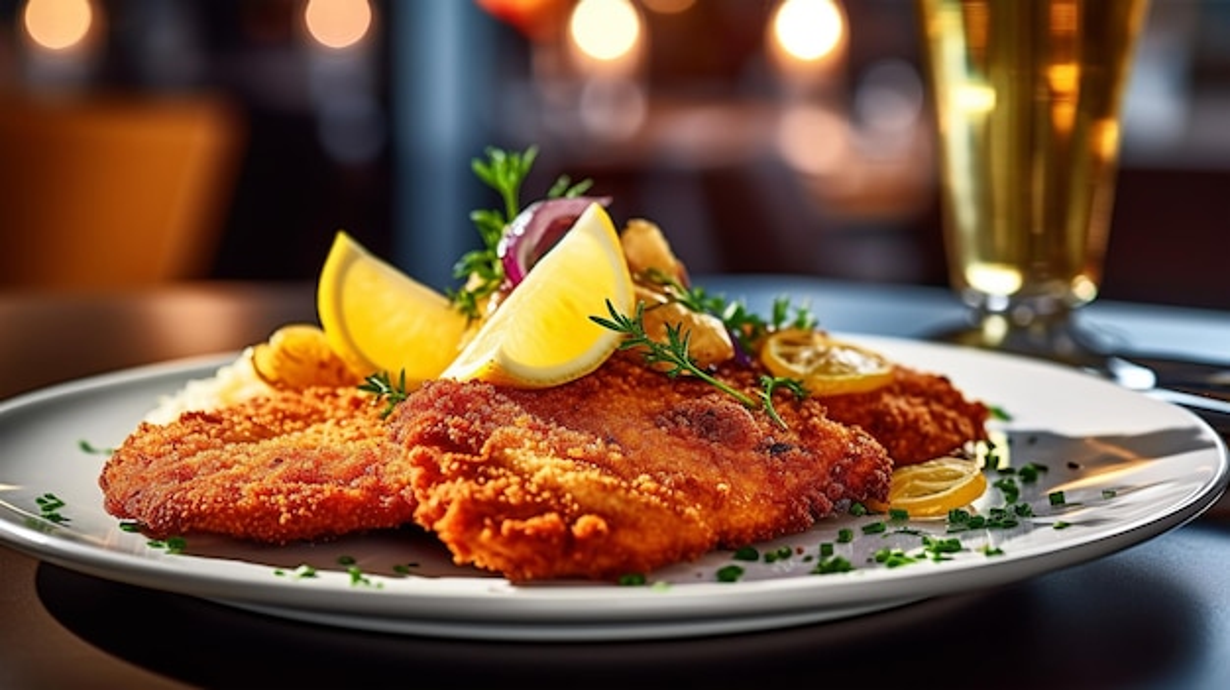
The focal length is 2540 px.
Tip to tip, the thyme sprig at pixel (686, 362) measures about 62 millimeters.
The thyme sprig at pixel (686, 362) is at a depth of 693 millimeters.
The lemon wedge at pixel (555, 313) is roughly 31 millimeters across.
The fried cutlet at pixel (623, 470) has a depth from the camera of 638 millimeters.
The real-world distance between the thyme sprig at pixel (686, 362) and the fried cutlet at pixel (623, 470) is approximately 64 millimeters.
